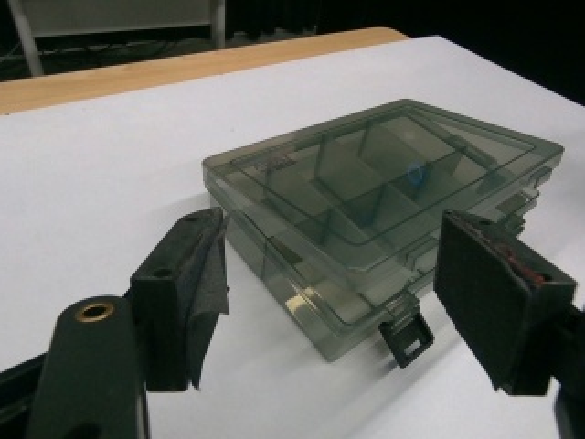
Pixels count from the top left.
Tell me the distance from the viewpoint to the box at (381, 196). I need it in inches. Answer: approx. 10.5 inches
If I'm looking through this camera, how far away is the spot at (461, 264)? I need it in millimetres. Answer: approx. 89 millimetres
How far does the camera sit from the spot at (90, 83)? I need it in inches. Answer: approx. 16.4 inches
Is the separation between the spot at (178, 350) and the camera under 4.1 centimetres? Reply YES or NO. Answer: NO
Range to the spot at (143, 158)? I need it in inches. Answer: approx. 12.2 inches
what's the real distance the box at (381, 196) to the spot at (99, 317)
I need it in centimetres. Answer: approx. 22.4 centimetres
